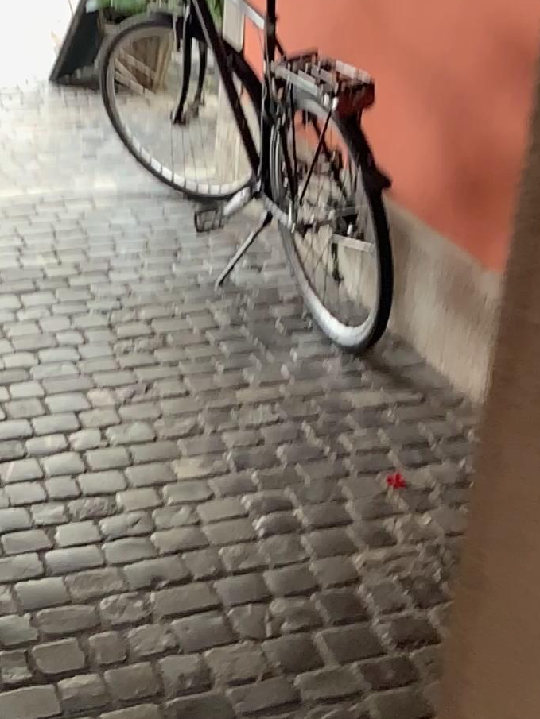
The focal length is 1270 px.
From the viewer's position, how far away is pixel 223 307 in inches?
142

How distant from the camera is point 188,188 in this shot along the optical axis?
14.3 ft

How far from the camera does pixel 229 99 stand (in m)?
3.62

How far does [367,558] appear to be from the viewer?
8.43 feet

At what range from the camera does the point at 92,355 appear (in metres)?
3.31

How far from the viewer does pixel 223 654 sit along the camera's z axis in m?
2.27

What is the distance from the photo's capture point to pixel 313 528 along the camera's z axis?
2654mm

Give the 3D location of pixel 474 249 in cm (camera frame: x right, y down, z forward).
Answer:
(52, -28, 330)

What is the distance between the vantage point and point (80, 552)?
252cm

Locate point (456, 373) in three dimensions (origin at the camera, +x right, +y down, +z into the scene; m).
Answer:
(0.47, 0.04, 3.24)

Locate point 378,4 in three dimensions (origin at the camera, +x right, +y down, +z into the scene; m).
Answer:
(0.29, -0.96, 3.45)

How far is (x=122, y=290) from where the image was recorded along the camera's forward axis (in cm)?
370
